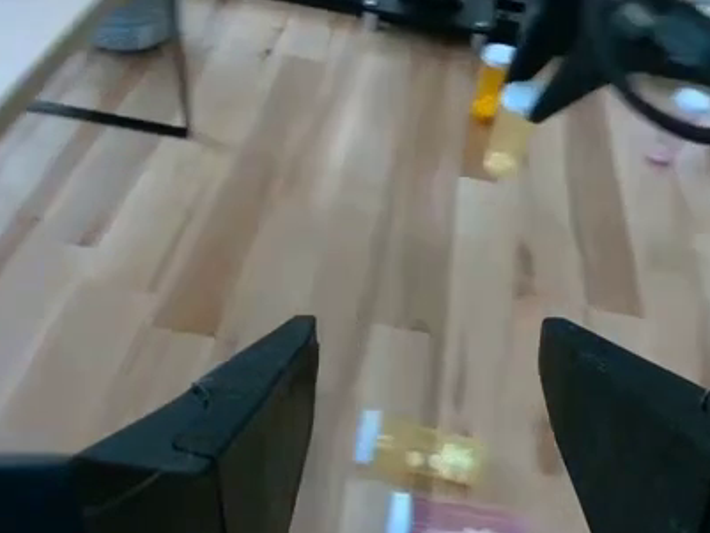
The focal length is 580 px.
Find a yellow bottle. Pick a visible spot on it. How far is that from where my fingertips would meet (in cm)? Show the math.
Where the fingertips would meet: pixel (441, 345), depth ≈ 11.0 cm
Yellow bottle: pixel (487, 82), depth ≈ 46.6 cm
Forward = object depth - fingertip depth = 46.6 - 11.0 = 35.6 cm
Right of the fingertips ≈ 7.1 cm
Down from the fingertips ≈ -15.2 cm
Total distance = sqrt(forward^2 + right^2 + down^2) = sqrt(35.6^2 + 7.1^2 + (-15.2)^2) = 39.4 cm
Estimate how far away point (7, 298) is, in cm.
32.8
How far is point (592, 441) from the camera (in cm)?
8.6
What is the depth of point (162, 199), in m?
0.39
